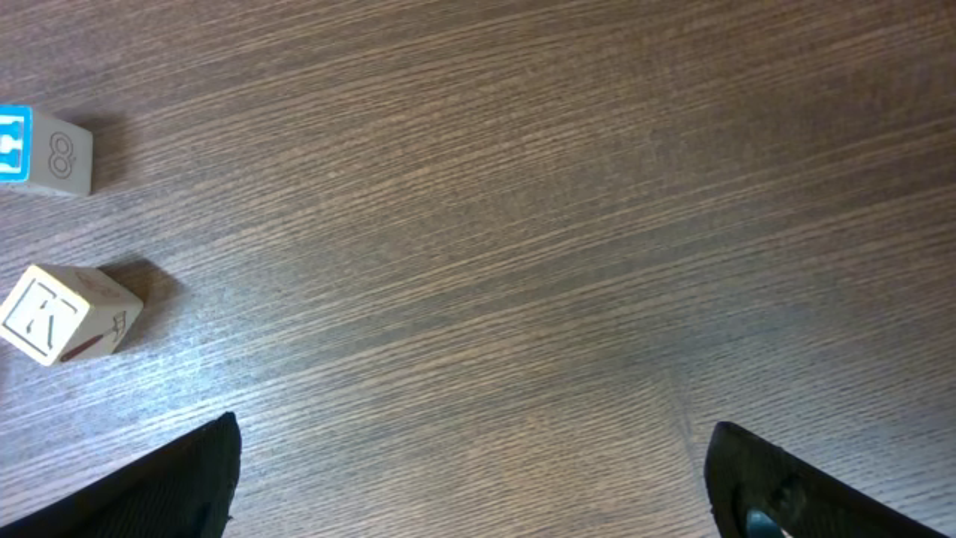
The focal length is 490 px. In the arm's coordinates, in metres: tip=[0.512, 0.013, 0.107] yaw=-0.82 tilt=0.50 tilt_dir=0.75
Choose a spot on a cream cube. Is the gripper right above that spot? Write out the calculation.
Cream cube: at (70, 311)
Where the gripper would land: (473, 367)
Error right in the image ~ -0.156 m
Error up in the image ~ 0.024 m
Image right, in the arm's axes = (cos(yaw), sin(yaw)) = (cos(-0.82), sin(-0.82)) = (0.682, -0.731)
Image up, in the arm's axes = (-sin(yaw), cos(yaw)) = (0.731, 0.682)
Move = error right * image right + error up * image up = -0.156 * (0.682, -0.731) + 0.024 * (0.731, 0.682) = (-0.089, 0.130) m
New position = tip + move = (0.512, 0.013) + (-0.089, 0.130) = (0.423, 0.143) m
Length of the move = sqrt((-0.089)**2 + 0.130**2) = 0.158 m
Lined up (within 0.02 m)? 0.158 >= 0.02, so no
